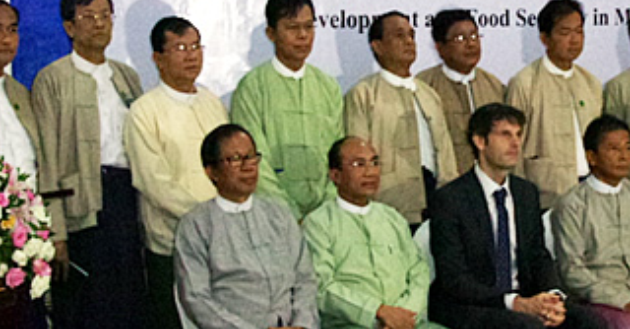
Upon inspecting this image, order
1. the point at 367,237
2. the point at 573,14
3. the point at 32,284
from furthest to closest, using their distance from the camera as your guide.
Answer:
the point at 573,14 → the point at 367,237 → the point at 32,284

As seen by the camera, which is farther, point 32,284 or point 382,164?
point 382,164

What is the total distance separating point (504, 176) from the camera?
5.02 metres

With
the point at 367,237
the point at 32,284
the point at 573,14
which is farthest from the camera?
the point at 573,14

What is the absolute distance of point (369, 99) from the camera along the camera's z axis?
17.5 ft

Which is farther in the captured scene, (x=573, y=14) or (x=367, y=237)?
(x=573, y=14)

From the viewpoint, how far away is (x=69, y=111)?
5.00 metres

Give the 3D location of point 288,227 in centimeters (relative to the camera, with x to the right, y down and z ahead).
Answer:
(-10, 23, 465)

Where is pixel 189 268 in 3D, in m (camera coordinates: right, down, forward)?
(-0.44, 0.37, 4.49)

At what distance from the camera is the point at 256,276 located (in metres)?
4.52

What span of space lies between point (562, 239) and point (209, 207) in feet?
4.93

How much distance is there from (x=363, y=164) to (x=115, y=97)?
1132 mm

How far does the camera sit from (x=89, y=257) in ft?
16.6

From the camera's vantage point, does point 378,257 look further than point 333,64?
No

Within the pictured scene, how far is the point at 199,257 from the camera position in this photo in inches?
178

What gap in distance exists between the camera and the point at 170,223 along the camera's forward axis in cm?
495

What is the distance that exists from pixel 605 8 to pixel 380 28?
60.1 inches

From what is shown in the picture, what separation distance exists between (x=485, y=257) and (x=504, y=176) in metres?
0.35

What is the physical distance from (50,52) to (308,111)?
1.15m

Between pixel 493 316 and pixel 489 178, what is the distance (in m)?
0.58

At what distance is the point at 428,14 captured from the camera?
5.97 metres

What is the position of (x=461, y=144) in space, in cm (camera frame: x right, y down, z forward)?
(67, -9, 557)

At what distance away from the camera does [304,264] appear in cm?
463
